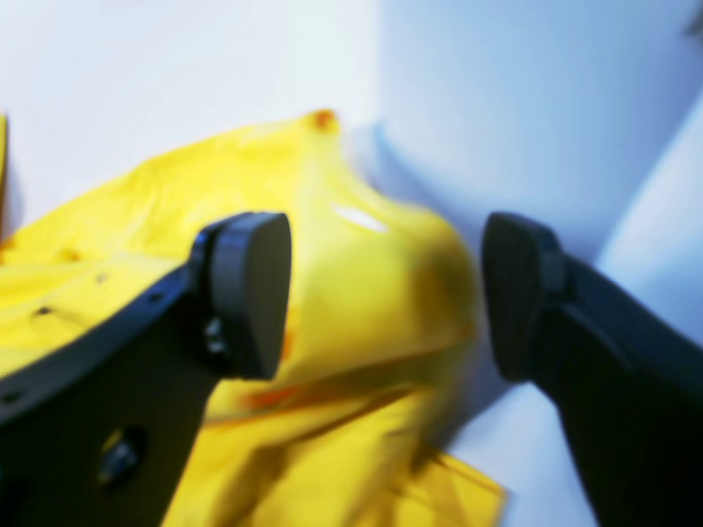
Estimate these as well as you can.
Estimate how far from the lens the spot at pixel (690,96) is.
roughly 20.5 cm
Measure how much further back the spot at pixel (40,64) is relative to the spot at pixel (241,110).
roughly 7.9 cm
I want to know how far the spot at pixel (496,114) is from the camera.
roughly 23.6 cm
